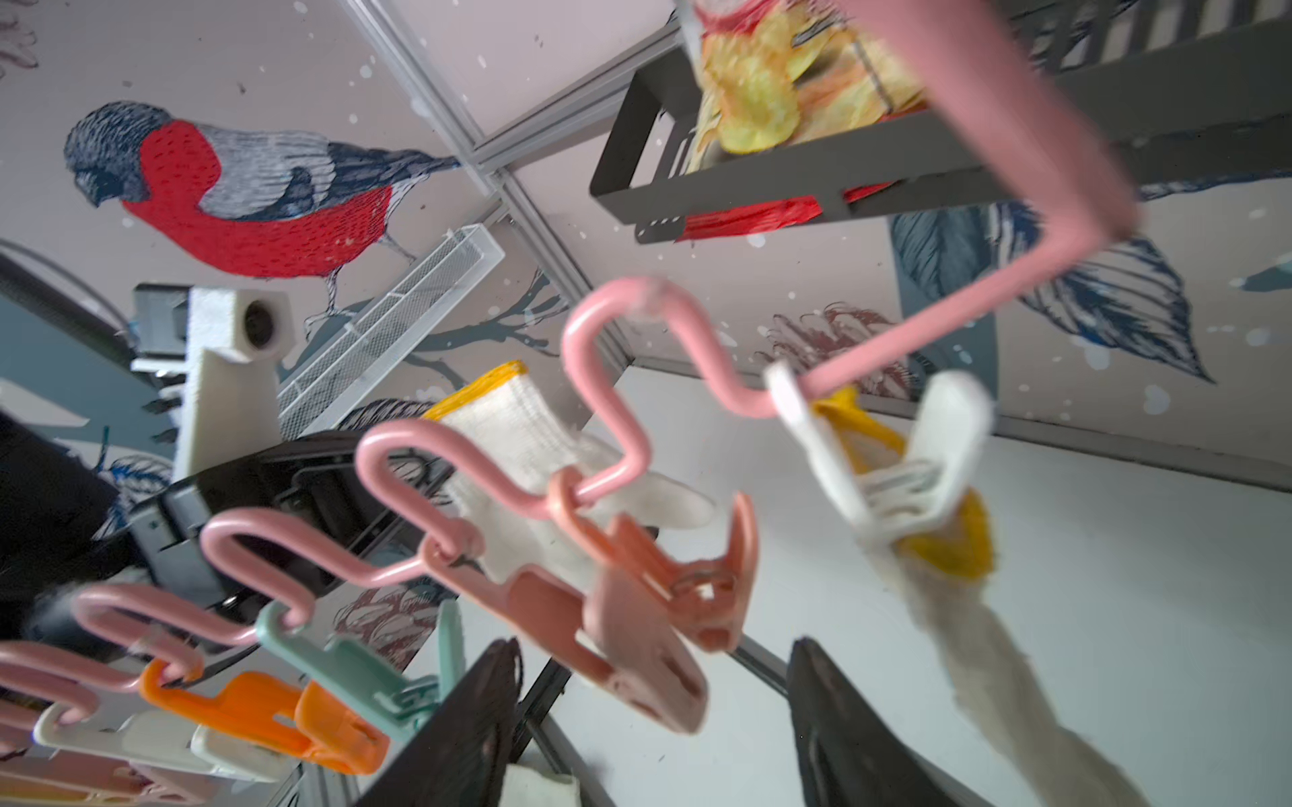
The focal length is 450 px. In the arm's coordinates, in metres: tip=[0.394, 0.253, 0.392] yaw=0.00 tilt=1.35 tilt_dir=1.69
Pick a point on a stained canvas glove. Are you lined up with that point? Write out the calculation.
Stained canvas glove: pixel (495, 410)
Where the gripper would land, going straight down: below the picture
Error right in the picture ≈ -0.078 m
Error up in the picture ≈ 0.109 m
Picture right, in the arm's axes = (cos(yaw), sin(yaw)) = (cos(0.00), sin(0.00)) = (1.000, 0.000)
Picture up, in the arm's axes = (-sin(yaw), cos(yaw)) = (0.000, 1.000)
Move = error right × picture right + error up × picture up = -0.078 × (1.000, 0.000) + 0.109 × (0.000, 1.000) = (-0.078, 0.109) m
New position = tip + move = (0.394, 0.253) + (-0.078, 0.109) = (0.316, 0.362) m
Distance to move = √((-0.078)² + 0.109²) = 0.134 m
Lined up (within 0.02 m)? 0.134 ≥ 0.02, so no
